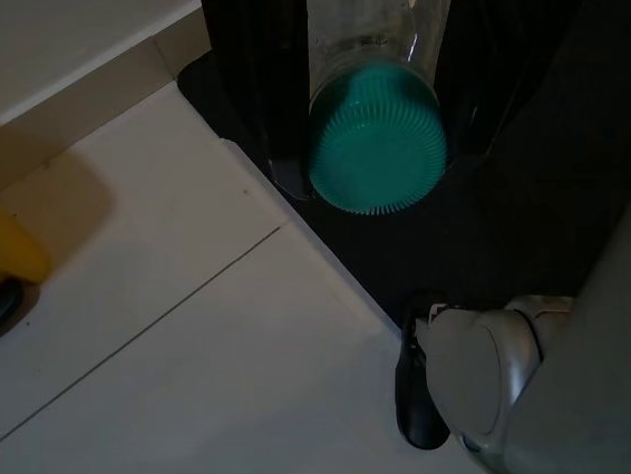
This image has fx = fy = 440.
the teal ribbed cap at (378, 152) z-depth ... 3.3 inches
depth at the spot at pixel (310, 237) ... 24.7 inches
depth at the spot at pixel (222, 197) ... 25.1 inches
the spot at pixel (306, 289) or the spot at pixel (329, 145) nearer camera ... the spot at pixel (329, 145)
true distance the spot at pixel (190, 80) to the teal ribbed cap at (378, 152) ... 27.9 inches
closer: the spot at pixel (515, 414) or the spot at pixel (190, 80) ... the spot at pixel (515, 414)
